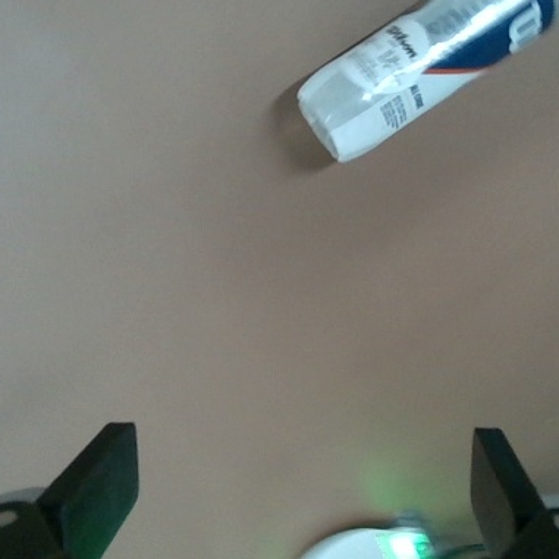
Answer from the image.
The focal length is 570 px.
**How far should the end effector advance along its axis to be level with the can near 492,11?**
In the pointing direction, the distance still to close between the jaws and the can near 492,11 is 11.3 in.

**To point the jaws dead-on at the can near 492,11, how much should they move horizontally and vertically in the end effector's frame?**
Aligning the claw with the can near 492,11 in the gripper's frame takes 4.9 in right and 8.5 in up.

